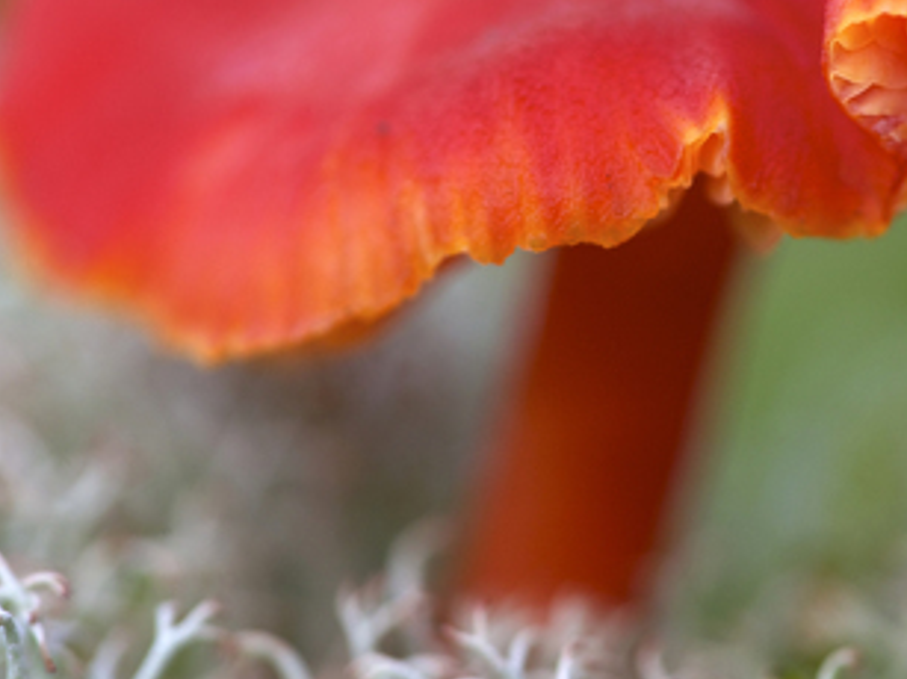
Could you estimate how far the spot at x=196, y=447 is from the camera? No need to be exact. Tell me briefly. Answer: Depth: 71 mm.
What depth would a depth sensor at the camera report for the spot at x=60, y=178? No need to be exact. Tell me briefly. Answer: That's 61 mm.
The mushroom stem at x=601, y=417 is how far from the camera? No need to be exact. Tell me briefly. Answer: The depth is 64 mm.
Does the spot at x=521, y=450 fall at a range of less than 100 mm from the camera? Answer: Yes
